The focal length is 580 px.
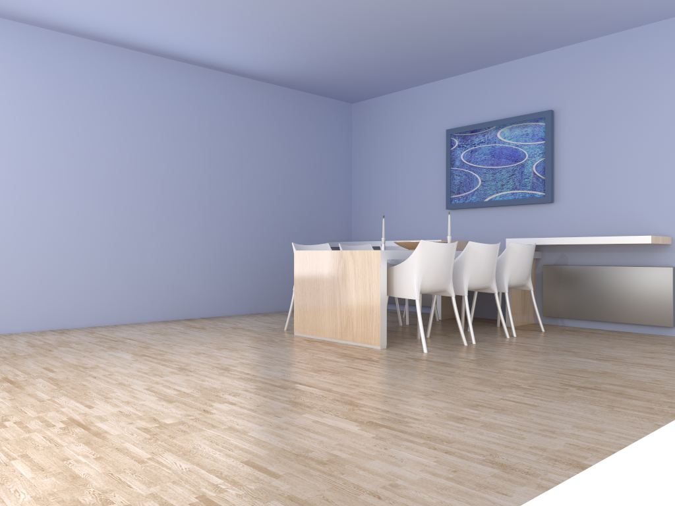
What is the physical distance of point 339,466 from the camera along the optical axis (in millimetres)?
1900

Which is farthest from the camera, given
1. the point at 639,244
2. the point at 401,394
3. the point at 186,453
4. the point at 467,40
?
the point at 467,40

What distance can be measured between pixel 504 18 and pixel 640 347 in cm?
289

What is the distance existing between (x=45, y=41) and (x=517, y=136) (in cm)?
456

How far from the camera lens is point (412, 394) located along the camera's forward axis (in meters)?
2.88

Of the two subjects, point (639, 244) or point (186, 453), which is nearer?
point (186, 453)

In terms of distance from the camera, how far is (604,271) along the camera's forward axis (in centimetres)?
529

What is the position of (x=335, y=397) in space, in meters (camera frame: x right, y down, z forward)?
(-0.01, 0.70, 2.81)

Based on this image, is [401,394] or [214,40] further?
[214,40]

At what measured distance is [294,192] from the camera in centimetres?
714

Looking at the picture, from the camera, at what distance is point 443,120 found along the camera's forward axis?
6700 mm

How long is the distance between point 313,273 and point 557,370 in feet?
6.78

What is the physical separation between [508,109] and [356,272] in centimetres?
287

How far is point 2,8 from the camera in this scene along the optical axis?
480 centimetres

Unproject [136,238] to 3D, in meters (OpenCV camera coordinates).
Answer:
(-1.99, -0.15, 5.80)

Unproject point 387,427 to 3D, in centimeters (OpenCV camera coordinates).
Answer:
(20, 69, 233)

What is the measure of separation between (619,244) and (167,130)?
4518 millimetres

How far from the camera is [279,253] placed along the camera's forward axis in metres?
6.99

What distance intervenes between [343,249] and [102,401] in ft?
10.8

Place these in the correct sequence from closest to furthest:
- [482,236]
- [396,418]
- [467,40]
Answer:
[396,418], [467,40], [482,236]

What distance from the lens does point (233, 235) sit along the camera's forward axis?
6555mm

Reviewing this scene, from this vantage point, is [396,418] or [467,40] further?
[467,40]

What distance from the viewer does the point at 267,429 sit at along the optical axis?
229cm
